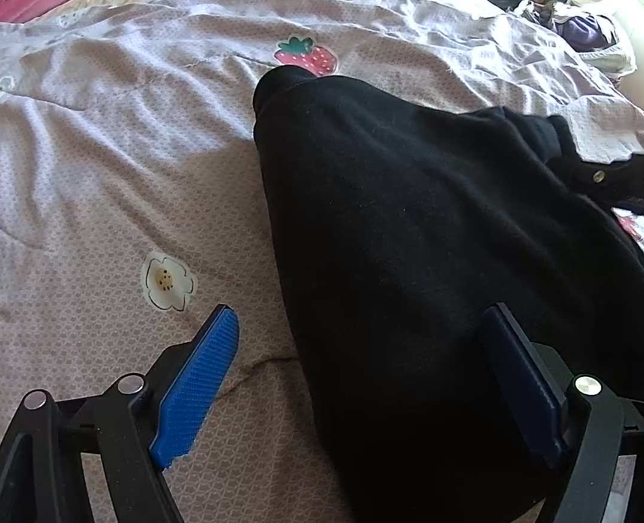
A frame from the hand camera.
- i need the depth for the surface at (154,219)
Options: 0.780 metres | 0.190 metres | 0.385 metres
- 0.190 metres
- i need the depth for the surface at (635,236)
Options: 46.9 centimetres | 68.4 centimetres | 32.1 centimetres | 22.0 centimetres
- 22.0 centimetres
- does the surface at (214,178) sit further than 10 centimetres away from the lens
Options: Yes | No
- Yes
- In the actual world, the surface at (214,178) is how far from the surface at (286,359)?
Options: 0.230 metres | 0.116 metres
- 0.116 metres
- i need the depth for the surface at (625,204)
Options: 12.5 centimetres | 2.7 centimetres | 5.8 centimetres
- 12.5 centimetres
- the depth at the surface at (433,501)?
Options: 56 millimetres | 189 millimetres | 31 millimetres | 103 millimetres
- 103 millimetres
